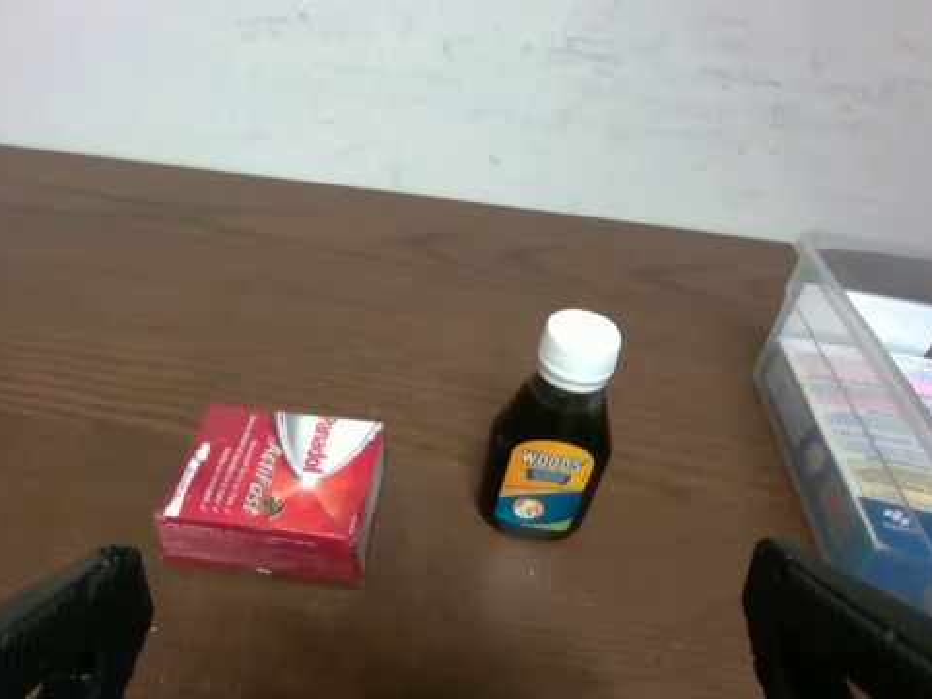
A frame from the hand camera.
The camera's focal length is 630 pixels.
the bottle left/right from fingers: Right: 0.050 meters.
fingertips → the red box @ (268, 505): 0.181 meters.
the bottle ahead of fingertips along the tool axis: 0.147 meters.
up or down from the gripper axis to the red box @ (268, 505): Down.
